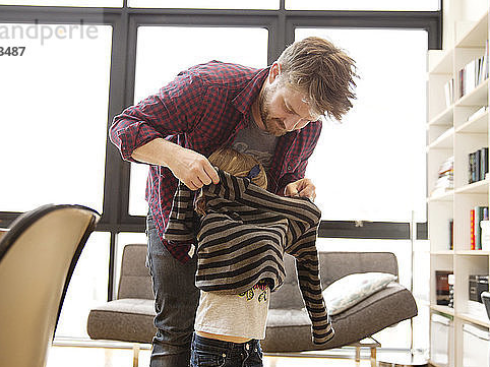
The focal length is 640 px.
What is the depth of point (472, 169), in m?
3.451
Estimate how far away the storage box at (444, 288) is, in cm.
387.7
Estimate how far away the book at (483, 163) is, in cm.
326.2
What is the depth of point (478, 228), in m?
3.377
